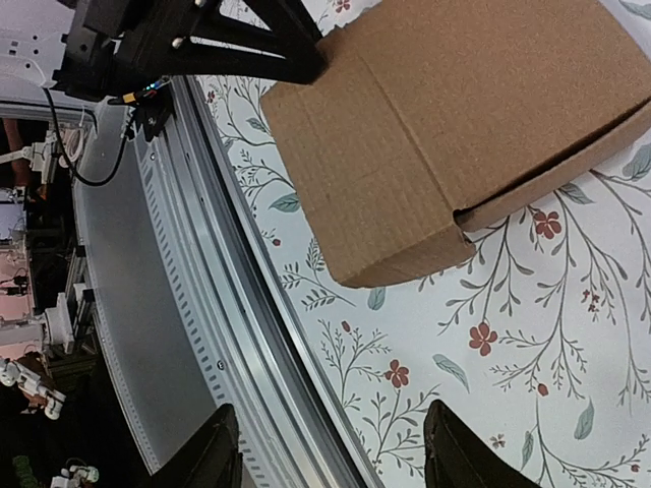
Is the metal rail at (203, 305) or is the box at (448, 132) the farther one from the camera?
metal rail
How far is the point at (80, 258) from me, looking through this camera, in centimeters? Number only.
66.9
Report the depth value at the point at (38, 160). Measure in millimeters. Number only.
979
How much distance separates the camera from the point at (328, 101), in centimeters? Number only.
14.6
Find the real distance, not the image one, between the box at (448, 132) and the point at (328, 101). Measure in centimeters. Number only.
5.7
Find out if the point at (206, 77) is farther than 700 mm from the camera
No
